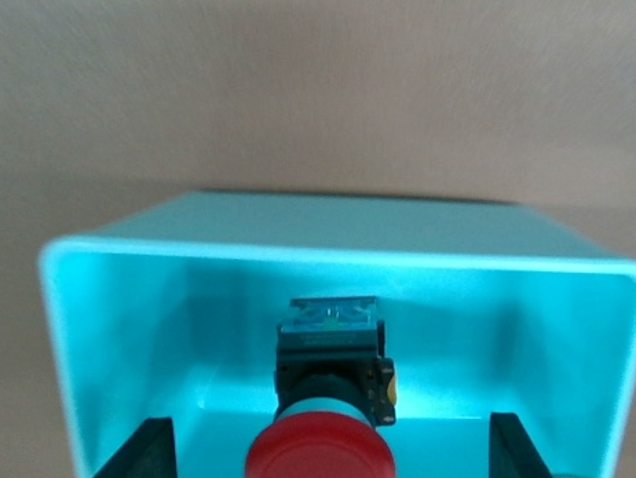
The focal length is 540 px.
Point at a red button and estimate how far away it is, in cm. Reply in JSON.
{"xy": [320, 469], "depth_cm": 12.9}
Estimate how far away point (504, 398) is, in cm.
21.5
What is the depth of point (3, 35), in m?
0.17
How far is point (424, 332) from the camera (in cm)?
21.0
